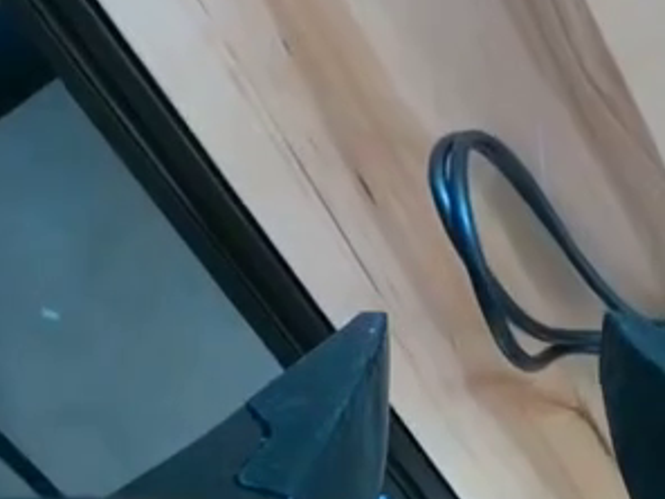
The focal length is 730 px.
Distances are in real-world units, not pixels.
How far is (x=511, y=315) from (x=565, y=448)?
55mm

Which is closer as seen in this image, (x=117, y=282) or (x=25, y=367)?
(x=117, y=282)

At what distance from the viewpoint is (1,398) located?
1722 millimetres

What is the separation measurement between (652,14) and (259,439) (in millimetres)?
120

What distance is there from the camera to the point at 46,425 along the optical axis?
5.677 ft

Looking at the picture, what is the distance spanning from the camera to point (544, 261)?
0.179 metres

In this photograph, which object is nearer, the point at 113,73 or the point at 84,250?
the point at 113,73

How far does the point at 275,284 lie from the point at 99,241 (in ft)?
4.007

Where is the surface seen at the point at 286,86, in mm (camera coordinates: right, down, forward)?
(-10, -39, 177)

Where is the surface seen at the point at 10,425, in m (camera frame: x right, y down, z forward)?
(-0.712, 0.393, 1.766)

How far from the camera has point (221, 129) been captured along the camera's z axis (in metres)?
0.190

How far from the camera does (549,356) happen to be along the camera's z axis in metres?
0.187

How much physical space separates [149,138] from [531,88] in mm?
101

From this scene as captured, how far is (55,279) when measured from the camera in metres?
1.464

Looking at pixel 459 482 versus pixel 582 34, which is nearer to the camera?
pixel 582 34

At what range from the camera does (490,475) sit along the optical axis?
22.5cm

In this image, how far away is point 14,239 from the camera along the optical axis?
143.2cm
